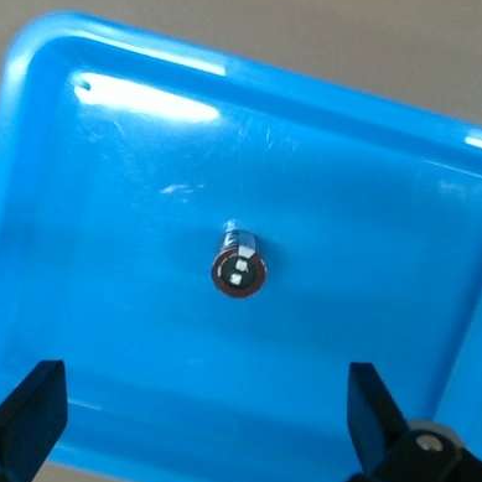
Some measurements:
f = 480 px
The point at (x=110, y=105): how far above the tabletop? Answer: 0.000m.
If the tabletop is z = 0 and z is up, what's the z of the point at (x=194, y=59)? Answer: 0.029m.
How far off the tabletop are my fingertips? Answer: 0.142m.
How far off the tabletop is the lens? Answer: 0.294m.
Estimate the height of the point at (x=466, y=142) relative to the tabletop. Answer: 0.030m.
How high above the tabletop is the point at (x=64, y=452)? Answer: 0.028m.
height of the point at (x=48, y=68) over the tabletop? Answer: 0.015m.
